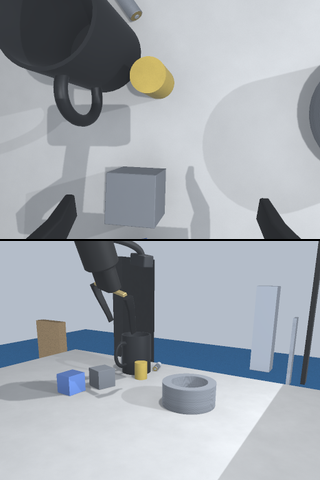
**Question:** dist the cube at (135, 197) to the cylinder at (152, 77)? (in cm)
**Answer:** roughly 10.1cm

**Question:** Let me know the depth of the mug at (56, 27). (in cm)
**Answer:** The mug at (56, 27) sits about 26.3cm away.

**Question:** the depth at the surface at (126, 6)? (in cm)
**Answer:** Looks like 27.4cm.

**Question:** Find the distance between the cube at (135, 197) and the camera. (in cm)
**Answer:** Close to 23.3cm.

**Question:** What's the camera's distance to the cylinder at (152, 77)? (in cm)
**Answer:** 23.5cm or so.

